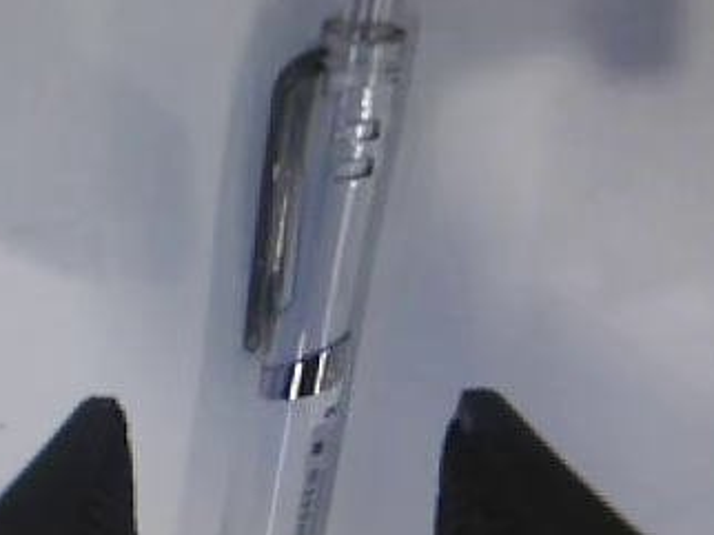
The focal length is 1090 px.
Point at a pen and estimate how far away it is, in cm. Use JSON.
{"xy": [335, 107], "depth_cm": 13.9}
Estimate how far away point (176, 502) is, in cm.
16.7
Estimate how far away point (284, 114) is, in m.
0.141
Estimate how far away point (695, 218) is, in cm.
14.9
